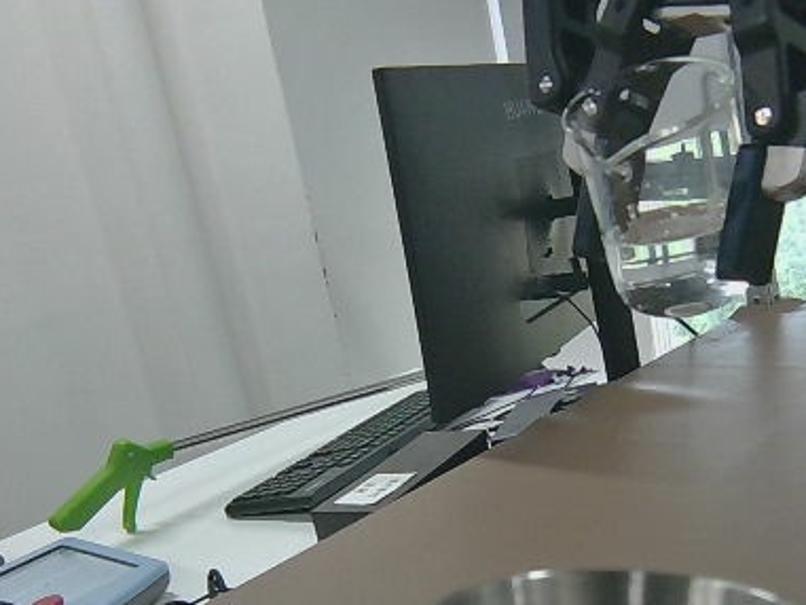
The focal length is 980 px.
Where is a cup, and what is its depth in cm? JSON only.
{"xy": [658, 138], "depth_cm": 26.9}
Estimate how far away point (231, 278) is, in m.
2.492
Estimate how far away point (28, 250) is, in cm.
246.6
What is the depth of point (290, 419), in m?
1.557
